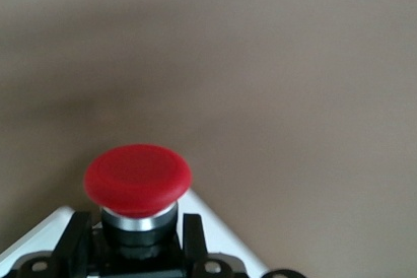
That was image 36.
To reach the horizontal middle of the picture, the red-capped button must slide right.
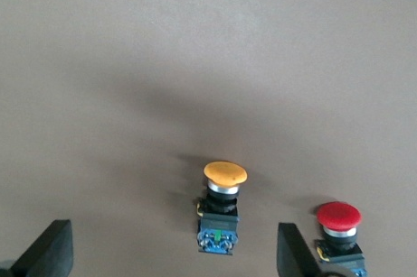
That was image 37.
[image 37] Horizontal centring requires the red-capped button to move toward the left.
